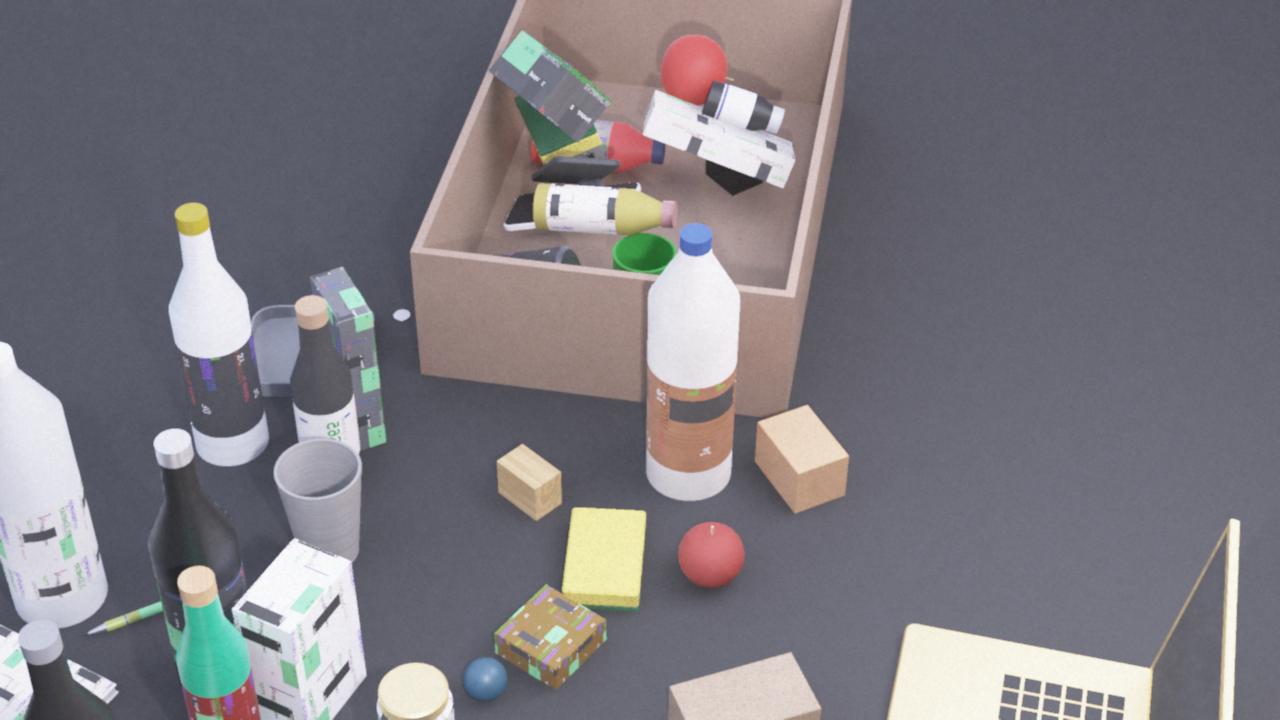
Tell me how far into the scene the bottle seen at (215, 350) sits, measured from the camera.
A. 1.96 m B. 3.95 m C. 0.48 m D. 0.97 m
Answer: A
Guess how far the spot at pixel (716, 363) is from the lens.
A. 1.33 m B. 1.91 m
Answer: B
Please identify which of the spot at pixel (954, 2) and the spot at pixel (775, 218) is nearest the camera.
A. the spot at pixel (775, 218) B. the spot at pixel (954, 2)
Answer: A
